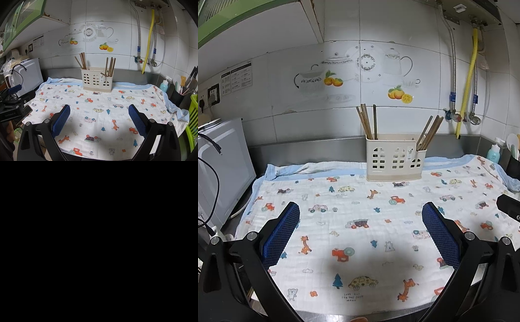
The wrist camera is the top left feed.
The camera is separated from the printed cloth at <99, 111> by 35 cm.
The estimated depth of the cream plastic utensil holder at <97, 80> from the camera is 46 cm.
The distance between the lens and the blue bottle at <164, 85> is 40 cm.
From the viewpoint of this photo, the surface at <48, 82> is 59 cm away.
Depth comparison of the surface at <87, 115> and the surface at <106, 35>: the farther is the surface at <106, 35>.
